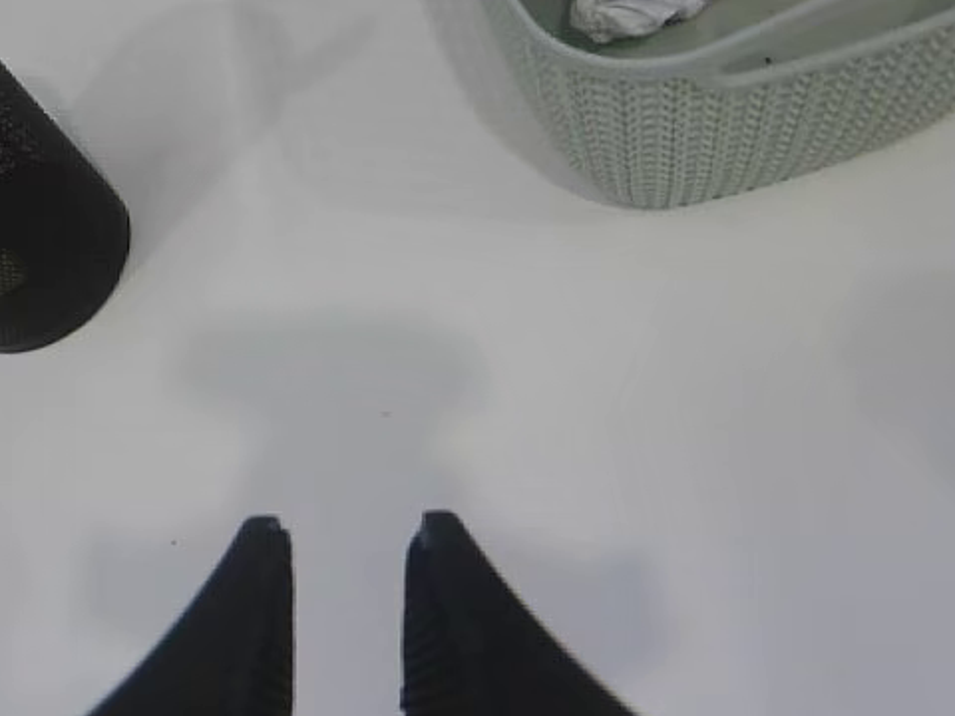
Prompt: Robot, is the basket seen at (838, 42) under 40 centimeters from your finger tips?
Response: yes

